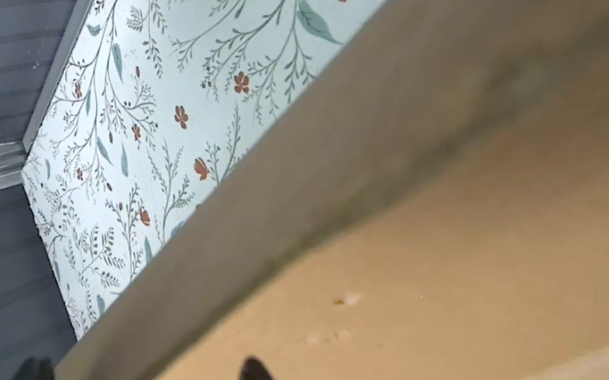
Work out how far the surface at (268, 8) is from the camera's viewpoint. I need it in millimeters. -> 304 mm
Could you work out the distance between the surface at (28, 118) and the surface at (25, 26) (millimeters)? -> 205 mm
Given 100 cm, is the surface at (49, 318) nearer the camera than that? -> yes
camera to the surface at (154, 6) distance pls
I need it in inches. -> 14.7 in
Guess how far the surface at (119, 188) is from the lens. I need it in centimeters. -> 48.1 cm
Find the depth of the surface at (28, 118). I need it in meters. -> 0.651 m
